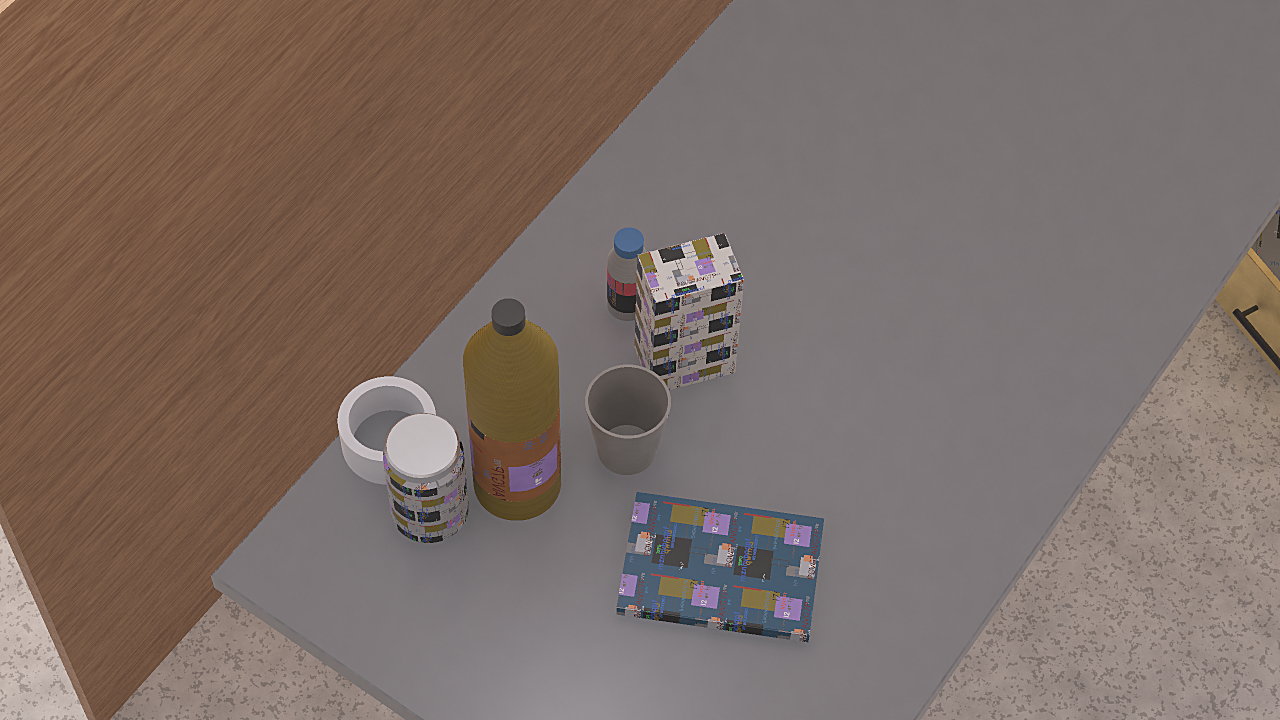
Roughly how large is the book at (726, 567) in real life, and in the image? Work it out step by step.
Real size ≈ 18.6 cm
Edges: (626, 553), (815, 580)
Size in pixels = √((815 − 626)² + (580 − 553)²) = 191 px
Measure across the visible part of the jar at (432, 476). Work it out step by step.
Real size ≈ 7.6 cm
Edges: (386, 481), (465, 474)
Size in pixels = √((465 − 386)² + (481 − 474)²) = 79 px
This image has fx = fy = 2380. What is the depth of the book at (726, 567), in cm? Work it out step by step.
Depth = focal length × real size ÷ size in pixels = 2380 × 18.6 ÷ 191 = 231.8 cm
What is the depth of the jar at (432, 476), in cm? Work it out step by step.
Depth = focal length × real size ÷ size in pixels = 2380 × 7.6 ÷ 79 = 229.0 cm
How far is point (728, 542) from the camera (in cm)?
233.5
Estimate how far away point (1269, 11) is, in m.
2.73
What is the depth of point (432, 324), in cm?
333.7
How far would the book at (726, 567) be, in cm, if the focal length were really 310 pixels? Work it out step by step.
Depth = focal length × real size ÷ size in pixels = 310 × 18.6 ÷ 191 = 30.2 cm
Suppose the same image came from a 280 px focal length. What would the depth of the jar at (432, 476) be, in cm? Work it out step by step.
Depth = focal length × real size ÷ size in pixels = 280 × 7.6 ÷ 79 = 26.9 cm
